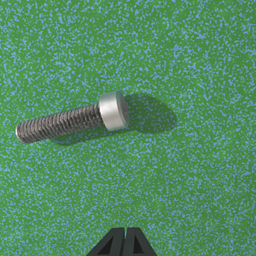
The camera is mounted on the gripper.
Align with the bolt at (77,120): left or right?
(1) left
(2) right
(1)

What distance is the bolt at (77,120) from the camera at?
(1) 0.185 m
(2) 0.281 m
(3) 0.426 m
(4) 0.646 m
(1)

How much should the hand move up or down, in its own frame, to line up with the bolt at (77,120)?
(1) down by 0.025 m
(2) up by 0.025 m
(2)

